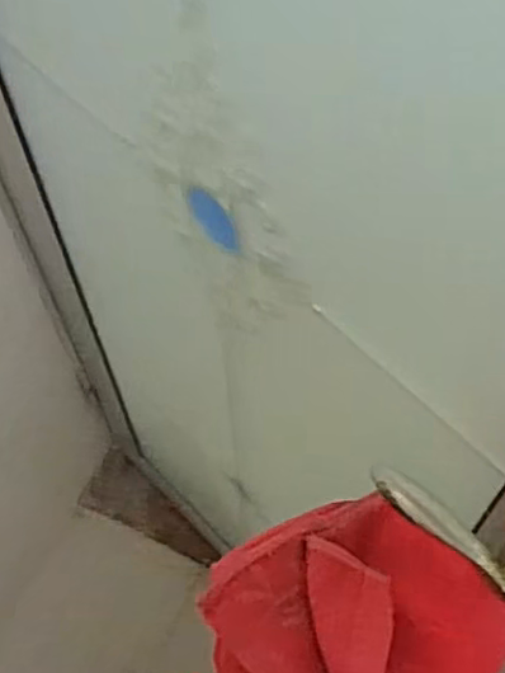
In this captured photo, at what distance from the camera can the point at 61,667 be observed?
1465 millimetres

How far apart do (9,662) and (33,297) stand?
2.231 ft

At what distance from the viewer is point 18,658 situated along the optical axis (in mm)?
1421

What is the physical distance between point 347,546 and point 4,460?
2.863 ft

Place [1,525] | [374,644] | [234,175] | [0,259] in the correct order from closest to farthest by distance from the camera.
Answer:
[374,644] → [234,175] → [0,259] → [1,525]

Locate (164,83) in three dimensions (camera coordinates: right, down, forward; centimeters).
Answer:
(-5.5, -15.9, 55.1)

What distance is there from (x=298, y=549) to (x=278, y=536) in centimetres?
2.0

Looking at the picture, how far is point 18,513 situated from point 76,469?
0.399ft

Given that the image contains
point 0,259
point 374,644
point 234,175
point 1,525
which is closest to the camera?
point 374,644

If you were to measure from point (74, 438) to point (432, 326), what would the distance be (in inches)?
36.49

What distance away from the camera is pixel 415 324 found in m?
0.587

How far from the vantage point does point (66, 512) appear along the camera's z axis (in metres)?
1.464

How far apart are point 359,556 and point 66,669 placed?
1.112 m

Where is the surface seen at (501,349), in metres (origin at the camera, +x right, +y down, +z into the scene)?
(0.175, 0.009, 0.581)

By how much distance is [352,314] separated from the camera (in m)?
0.581

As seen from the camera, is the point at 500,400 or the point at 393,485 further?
the point at 500,400

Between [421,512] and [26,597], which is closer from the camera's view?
[421,512]

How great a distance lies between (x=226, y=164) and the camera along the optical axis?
21.38 inches

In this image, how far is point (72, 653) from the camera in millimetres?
1476

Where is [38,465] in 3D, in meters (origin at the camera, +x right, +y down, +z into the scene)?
(-0.344, 0.208, 1.361)

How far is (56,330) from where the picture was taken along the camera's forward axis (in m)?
1.218

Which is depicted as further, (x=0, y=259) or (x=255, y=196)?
(x=0, y=259)

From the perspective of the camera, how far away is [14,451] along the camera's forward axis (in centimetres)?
129.4
